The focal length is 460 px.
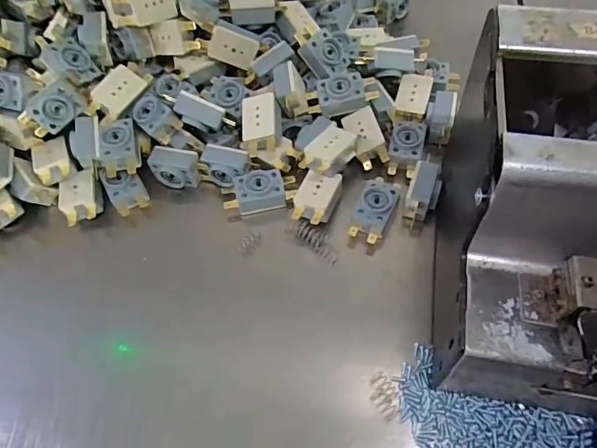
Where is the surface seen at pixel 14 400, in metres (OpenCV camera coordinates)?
(-0.179, 0.111, 0.293)

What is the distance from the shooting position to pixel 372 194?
33.7cm

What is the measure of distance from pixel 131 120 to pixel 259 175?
0.112m

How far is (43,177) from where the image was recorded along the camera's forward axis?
359 mm

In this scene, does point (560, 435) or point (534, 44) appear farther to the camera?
point (560, 435)

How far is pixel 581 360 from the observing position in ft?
0.680

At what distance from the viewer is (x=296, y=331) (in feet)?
1.058

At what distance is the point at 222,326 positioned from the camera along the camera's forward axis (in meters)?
0.327

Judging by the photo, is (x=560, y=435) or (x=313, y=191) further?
(x=313, y=191)

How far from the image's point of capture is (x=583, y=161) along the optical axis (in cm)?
18.6

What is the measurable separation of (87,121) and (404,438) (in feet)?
1.058

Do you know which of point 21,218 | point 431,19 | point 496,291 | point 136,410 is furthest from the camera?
point 431,19

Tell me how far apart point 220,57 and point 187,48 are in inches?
1.08

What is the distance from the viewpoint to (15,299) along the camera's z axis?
343mm

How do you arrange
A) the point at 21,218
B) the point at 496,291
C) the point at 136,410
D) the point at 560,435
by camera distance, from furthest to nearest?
the point at 21,218 → the point at 136,410 → the point at 560,435 → the point at 496,291

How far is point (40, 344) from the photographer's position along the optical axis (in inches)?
12.36

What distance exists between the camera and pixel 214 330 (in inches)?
12.79

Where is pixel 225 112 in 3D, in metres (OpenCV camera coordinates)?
(-0.060, -0.091, 0.374)

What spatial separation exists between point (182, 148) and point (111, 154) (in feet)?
0.177

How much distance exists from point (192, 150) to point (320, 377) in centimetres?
20.5

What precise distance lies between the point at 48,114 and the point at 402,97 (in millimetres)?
283

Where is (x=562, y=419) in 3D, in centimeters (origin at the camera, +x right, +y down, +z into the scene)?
(15.2, 11.2, 26.0)

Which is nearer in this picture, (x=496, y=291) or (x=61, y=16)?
(x=496, y=291)
